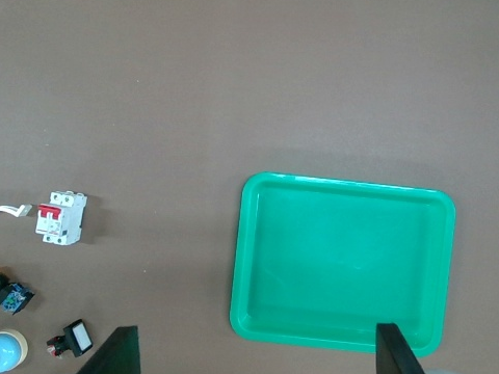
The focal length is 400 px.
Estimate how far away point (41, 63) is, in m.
0.648
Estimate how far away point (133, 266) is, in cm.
65.3
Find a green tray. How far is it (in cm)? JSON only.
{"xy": [338, 257], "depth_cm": 64.9}
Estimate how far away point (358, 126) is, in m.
0.646
